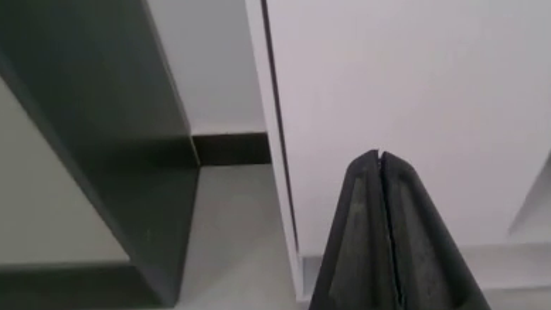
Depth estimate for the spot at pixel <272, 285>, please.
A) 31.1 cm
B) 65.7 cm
B) 65.7 cm
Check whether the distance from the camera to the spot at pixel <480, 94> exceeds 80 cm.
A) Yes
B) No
B) No
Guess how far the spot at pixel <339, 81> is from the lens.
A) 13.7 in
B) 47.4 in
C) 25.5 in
A) 13.7 in
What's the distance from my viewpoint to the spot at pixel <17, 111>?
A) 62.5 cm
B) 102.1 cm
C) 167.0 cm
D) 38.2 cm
D) 38.2 cm
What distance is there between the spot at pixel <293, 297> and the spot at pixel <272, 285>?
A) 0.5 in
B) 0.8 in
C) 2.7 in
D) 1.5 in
D) 1.5 in
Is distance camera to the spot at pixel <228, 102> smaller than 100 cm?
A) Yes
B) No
A) Yes
